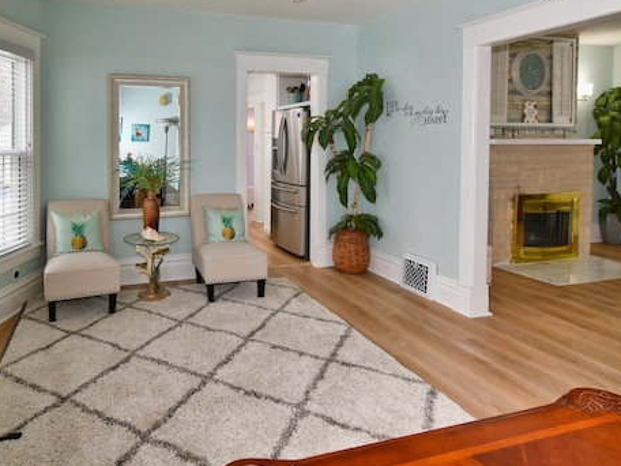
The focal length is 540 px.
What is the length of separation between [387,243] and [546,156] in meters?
2.42

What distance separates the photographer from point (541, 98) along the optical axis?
6.49m

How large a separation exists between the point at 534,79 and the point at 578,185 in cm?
139

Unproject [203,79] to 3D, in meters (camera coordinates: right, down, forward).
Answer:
(-1.04, -1.49, 5.25)

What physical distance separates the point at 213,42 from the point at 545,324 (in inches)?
153

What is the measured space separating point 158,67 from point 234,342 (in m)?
2.90

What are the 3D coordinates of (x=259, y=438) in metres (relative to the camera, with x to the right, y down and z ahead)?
(-0.23, 0.90, 2.42)

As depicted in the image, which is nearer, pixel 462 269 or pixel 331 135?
pixel 462 269

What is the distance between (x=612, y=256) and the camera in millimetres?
6503

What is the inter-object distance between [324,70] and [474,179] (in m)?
2.30

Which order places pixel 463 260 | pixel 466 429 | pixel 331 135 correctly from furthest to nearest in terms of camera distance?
pixel 331 135 → pixel 463 260 → pixel 466 429

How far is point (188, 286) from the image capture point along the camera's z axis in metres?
5.01

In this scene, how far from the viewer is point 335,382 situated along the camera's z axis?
118 inches

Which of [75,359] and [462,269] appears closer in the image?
[75,359]

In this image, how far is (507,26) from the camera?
3660mm

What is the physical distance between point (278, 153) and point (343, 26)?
5.76 ft

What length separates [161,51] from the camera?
5085 mm

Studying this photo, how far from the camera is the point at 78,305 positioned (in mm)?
4335

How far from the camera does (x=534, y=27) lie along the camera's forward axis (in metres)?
3.44

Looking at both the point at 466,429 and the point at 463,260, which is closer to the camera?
the point at 466,429

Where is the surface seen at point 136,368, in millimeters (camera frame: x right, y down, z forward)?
(-1002, 781, 3155)

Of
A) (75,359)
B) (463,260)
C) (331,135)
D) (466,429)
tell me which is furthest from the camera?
(331,135)

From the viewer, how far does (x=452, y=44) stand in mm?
4255
